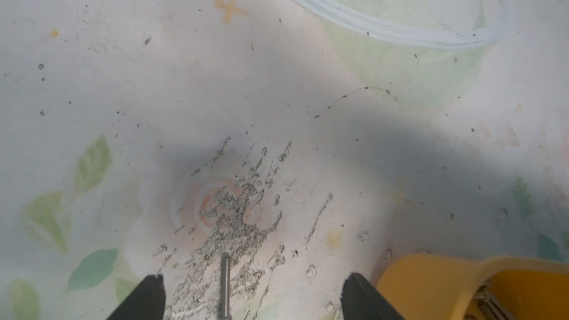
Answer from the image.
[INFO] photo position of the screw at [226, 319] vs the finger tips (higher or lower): Lower.
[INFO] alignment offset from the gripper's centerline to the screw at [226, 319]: Left by 0.015 meters and down by 0.075 meters.
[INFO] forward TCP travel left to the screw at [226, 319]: 0.028 meters.
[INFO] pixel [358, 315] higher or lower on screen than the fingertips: Lower.
